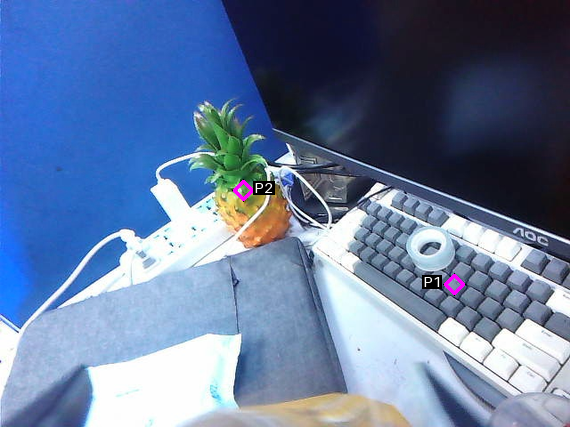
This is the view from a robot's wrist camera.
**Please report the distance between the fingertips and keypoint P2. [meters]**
0.447 m in a straight line.

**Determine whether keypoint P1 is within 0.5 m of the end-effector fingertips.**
yes

